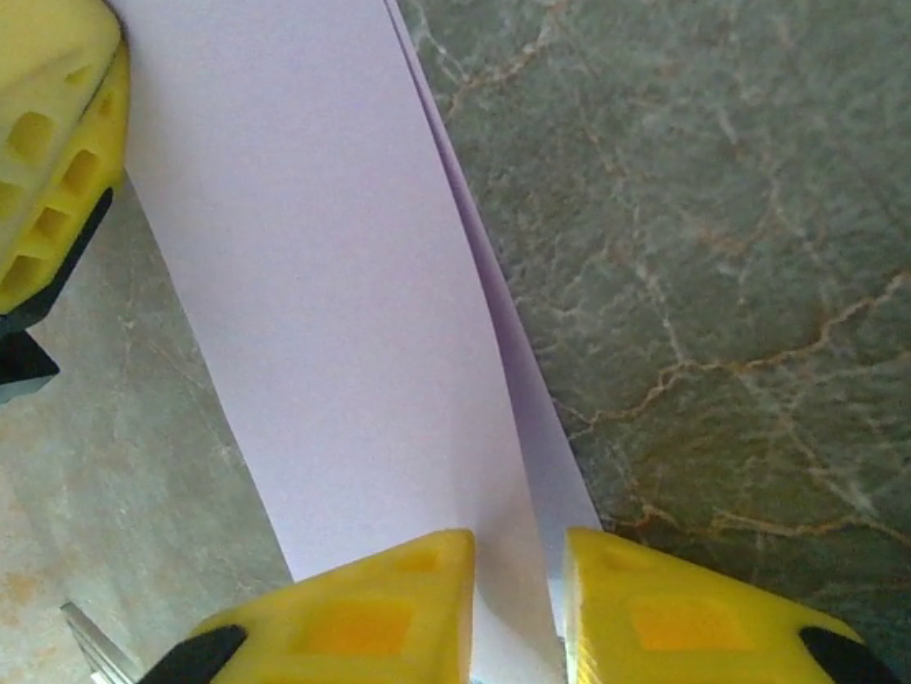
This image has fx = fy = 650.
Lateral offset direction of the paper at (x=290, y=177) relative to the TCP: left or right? Left
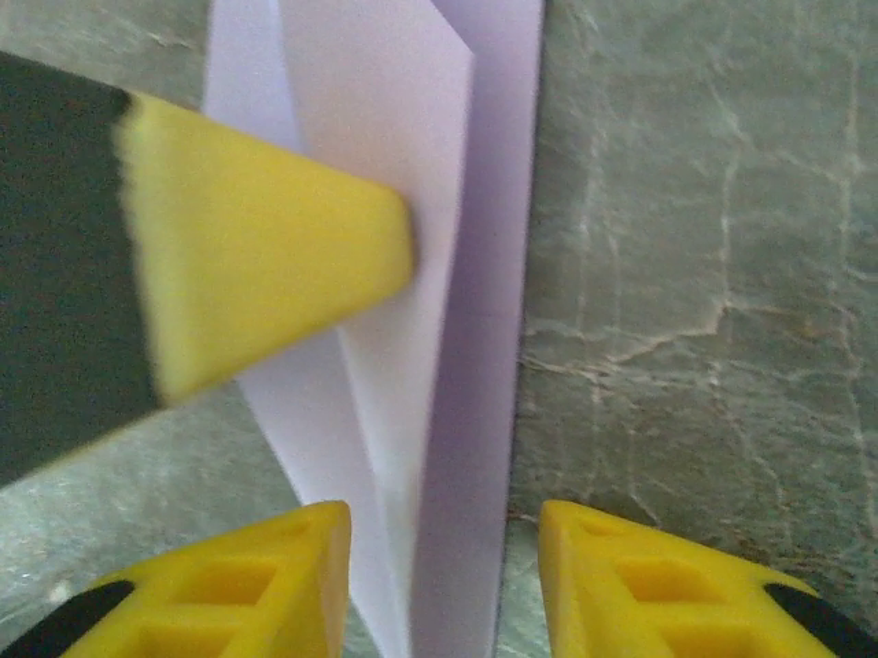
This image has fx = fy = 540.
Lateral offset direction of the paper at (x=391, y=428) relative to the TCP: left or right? Left
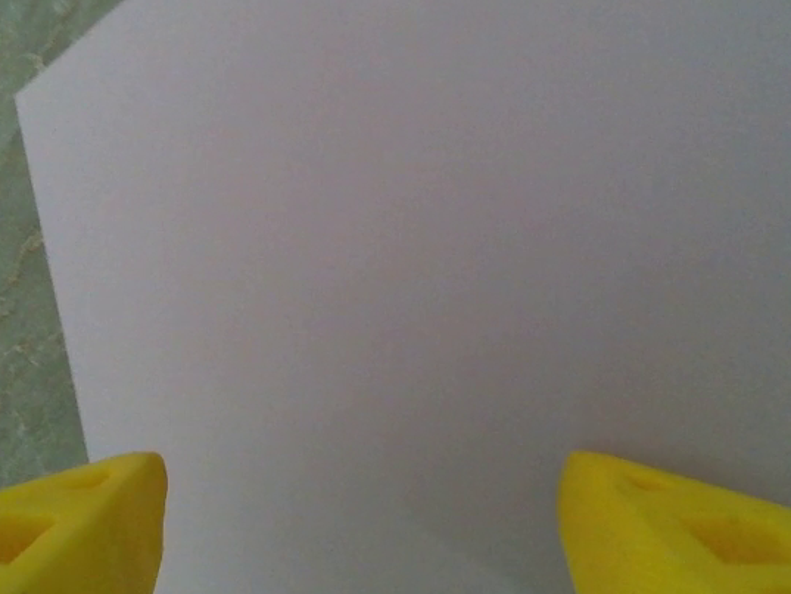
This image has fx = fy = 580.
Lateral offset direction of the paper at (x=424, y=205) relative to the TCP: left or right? Right
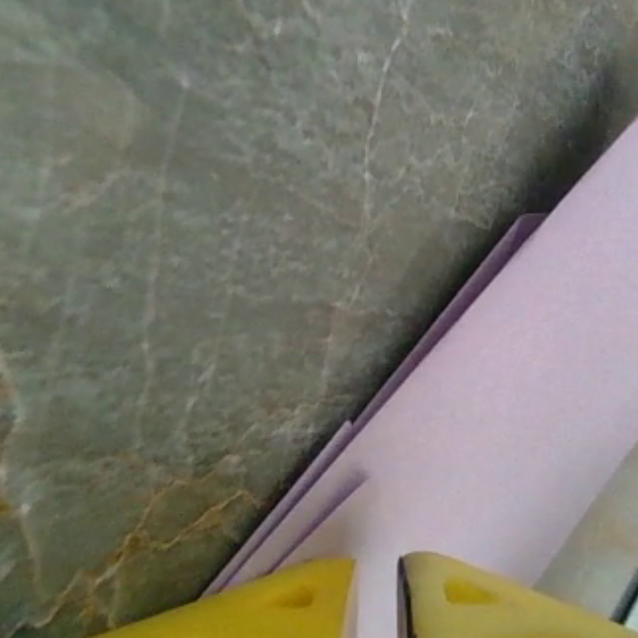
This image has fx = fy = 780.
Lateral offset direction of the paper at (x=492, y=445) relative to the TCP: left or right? Right
